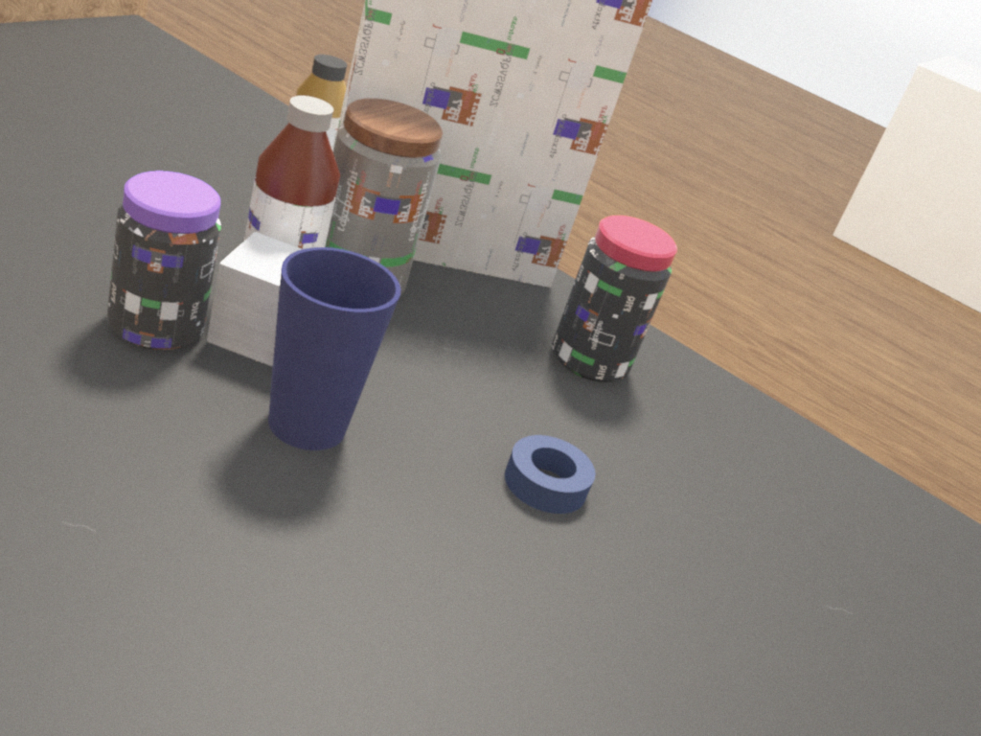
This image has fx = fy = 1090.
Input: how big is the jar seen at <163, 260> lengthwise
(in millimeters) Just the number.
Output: 118
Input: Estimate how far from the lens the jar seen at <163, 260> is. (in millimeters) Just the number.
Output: 693
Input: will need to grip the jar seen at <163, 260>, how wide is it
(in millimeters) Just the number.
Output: 63
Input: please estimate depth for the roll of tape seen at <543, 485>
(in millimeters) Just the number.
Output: 702
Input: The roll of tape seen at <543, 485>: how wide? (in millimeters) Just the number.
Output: 56
